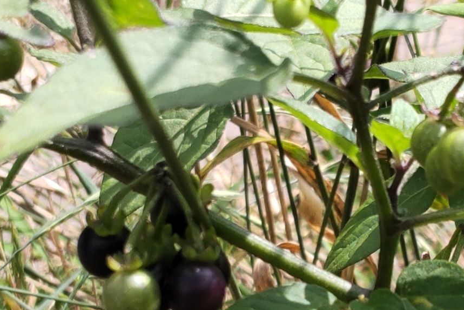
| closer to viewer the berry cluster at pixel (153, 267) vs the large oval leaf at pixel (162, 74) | the large oval leaf |
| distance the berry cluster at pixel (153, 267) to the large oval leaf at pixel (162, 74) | 4.3 cm |
